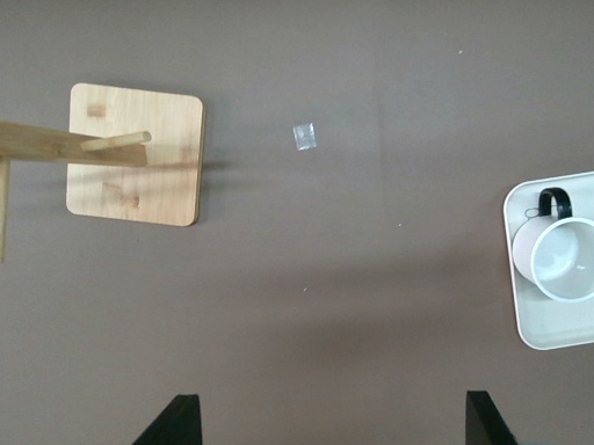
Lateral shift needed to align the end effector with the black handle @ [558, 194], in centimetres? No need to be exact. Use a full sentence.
Relative to the jaws, the side-to-side position of the black handle @ [558, 194] is 23 cm right.

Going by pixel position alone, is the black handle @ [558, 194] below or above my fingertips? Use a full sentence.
The black handle @ [558, 194] appears above the fingertips in the image.

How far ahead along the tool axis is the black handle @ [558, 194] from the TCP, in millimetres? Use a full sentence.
Counting only the direction the gripper points, the black handle @ [558, 194] is ahead of the jaw tips by 343 mm.

